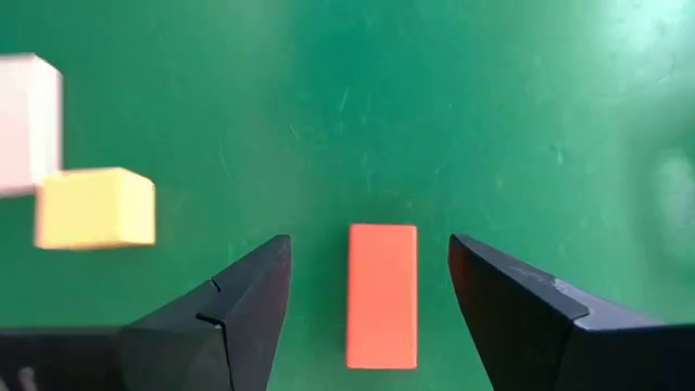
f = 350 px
Does the yellow-orange block near (x=95, y=209) need to move down or up in the image so that it reaches the pale block near (x=26, y=123)?
up
In this photo, with respect to the red block near (x=382, y=293), does the pale block near (x=26, y=123) appear left or right?
left
Are the robot's fingers to the left of the yellow-orange block near (x=95, y=209)? Return a boolean.
False
Compared to the pale block near (x=26, y=123), is the red block near (x=382, y=293) down or up on screen?
down
